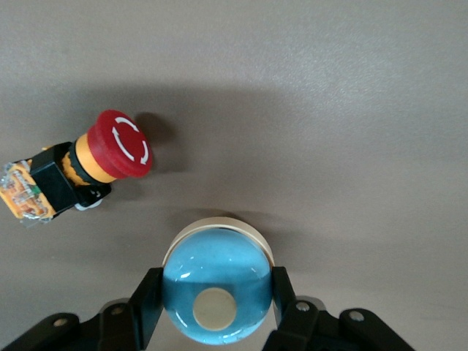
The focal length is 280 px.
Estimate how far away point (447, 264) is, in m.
0.178
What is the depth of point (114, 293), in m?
0.197
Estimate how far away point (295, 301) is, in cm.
11.7
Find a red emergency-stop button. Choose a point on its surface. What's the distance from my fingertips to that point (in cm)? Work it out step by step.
Where the fingertips would meet: at (217, 279), depth ≈ 16.4 cm
Red emergency-stop button: at (119, 146), depth ≈ 13.8 cm
Ahead = object depth − fingertip depth = 13.8 − 16.4 = -2.6 cm
Right of the fingertips ≈ -4.6 cm
Down from the fingertips ≈ -7.4 cm
Distance = √(ahead² + right² + down²) = √((-2.6)² + (-4.6)² + (-7.4)²) = 9.1 cm
